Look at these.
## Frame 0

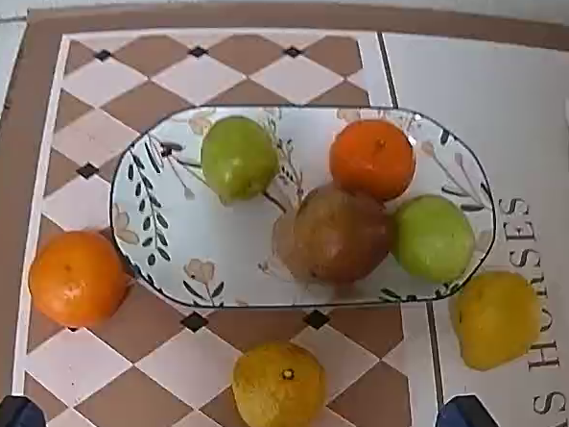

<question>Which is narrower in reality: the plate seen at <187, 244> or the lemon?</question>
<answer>lemon</answer>
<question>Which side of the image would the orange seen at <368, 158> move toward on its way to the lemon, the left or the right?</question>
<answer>left</answer>
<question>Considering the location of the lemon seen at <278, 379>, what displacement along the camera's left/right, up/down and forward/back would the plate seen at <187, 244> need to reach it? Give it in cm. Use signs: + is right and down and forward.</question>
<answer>(5.8, 7.5, -8.5)</answer>
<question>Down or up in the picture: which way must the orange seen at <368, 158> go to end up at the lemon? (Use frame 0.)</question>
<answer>down</answer>
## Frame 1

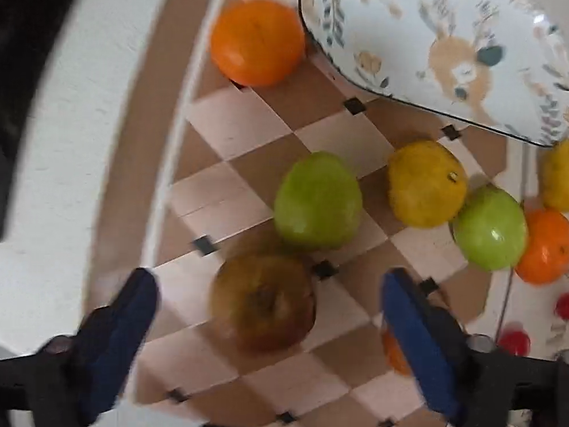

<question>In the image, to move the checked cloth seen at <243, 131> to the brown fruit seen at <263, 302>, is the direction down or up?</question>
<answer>down</answer>
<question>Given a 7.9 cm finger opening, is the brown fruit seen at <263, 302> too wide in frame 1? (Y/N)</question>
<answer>N</answer>
